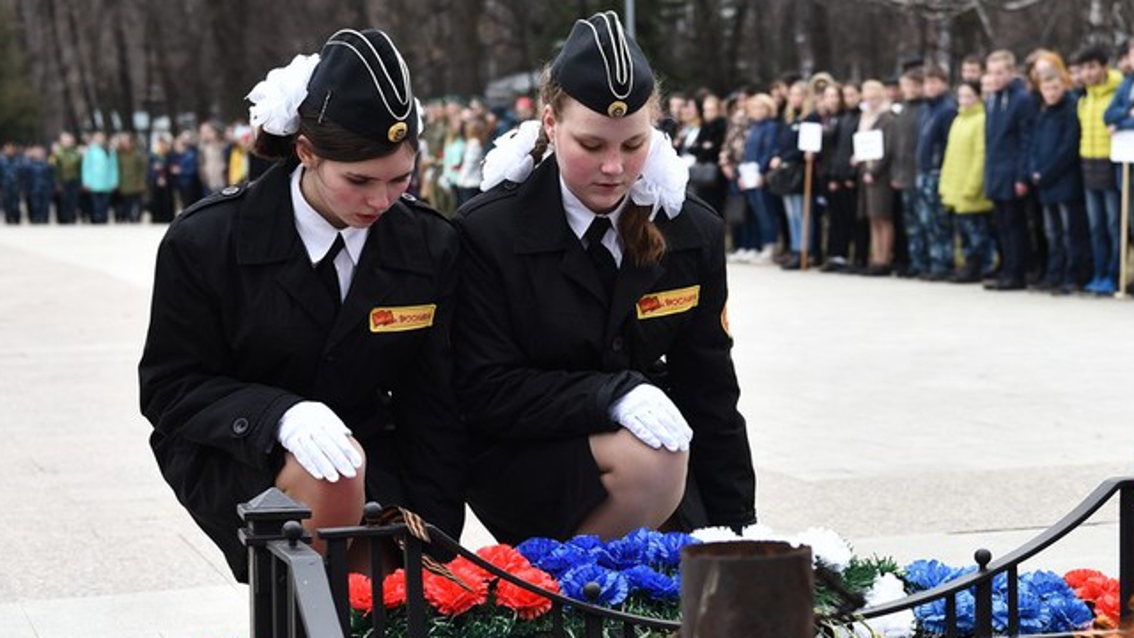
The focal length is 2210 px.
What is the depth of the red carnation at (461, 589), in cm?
516.0
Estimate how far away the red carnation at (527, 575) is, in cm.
515.6
